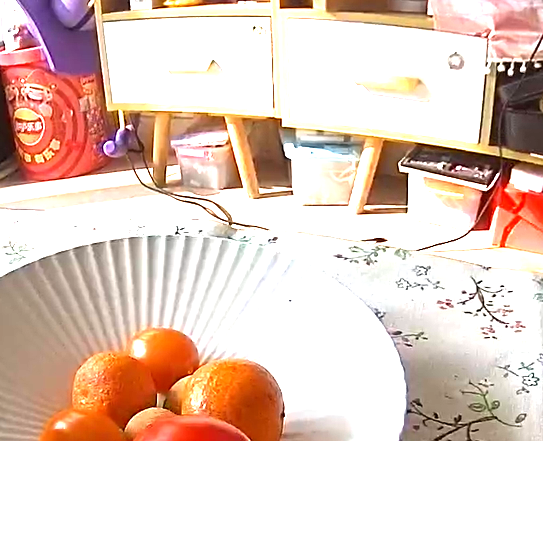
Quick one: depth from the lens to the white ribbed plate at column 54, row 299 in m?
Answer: 0.278
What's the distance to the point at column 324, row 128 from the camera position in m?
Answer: 1.104
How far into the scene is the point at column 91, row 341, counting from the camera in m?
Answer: 0.269
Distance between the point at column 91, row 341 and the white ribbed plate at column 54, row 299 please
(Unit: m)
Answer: 0.030
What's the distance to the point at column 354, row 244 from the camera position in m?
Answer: 0.371
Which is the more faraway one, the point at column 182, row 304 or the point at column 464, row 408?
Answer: point at column 182, row 304
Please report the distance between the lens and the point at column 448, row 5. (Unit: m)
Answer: 0.976
